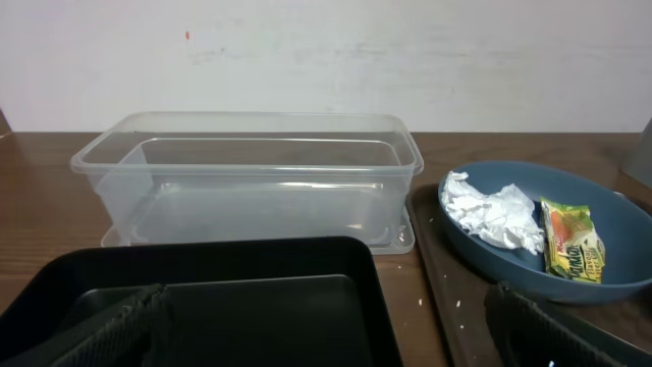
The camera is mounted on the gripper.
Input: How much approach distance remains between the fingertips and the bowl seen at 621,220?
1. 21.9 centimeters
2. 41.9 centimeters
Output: 1
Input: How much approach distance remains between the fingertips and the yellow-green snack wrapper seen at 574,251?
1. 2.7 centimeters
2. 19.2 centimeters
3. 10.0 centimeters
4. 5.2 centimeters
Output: 2
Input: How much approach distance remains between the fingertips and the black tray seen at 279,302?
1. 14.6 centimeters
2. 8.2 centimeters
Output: 1
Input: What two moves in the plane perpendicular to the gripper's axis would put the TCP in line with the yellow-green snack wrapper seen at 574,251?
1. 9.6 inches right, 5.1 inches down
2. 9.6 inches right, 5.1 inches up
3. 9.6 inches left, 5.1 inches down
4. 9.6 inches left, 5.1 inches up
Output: 1
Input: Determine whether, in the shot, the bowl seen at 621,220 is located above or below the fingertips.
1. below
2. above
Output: 2
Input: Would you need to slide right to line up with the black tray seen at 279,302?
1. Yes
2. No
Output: 2
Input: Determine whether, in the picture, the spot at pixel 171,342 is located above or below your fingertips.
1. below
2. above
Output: 1
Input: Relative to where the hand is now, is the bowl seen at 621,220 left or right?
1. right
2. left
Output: 1
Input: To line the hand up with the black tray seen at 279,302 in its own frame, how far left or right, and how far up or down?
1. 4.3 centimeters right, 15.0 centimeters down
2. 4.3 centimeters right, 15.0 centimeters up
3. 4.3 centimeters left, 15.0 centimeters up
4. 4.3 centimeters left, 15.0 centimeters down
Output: 4
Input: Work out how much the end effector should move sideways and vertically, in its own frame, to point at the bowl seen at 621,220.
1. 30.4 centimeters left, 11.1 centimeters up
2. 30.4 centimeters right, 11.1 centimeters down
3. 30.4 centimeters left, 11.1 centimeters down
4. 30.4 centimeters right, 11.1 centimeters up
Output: 2
